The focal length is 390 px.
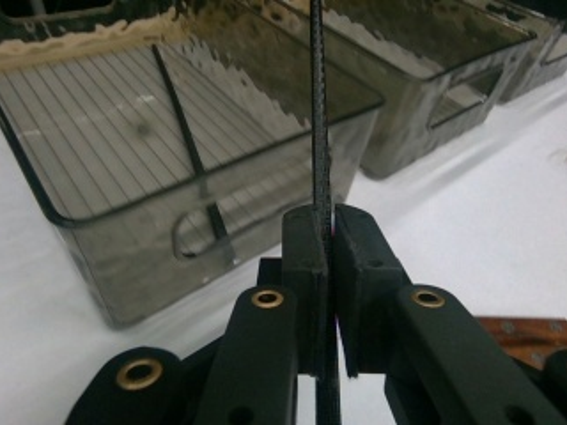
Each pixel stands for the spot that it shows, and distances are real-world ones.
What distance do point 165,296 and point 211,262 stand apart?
0.03 m

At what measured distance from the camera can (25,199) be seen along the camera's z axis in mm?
215

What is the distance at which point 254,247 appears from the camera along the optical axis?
7.86 inches

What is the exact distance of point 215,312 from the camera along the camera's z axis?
0.18m

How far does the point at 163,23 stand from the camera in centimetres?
34.3

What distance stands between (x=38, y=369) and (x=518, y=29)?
372 mm

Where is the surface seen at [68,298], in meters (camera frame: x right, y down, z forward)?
(-0.101, 0.040, 0.181)

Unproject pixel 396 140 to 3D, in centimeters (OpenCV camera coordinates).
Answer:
(7.1, -4.5, 24.0)

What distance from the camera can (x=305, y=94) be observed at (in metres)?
0.23

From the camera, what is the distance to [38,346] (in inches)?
6.50

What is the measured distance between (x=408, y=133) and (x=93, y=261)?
192 mm

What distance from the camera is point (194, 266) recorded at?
0.17 m

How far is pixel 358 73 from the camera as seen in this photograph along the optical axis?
23.1 cm

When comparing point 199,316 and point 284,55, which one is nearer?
point 199,316

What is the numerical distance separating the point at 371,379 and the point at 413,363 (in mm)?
124

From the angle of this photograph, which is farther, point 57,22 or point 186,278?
point 57,22

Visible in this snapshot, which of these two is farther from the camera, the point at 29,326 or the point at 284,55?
the point at 284,55

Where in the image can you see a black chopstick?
[319,114]
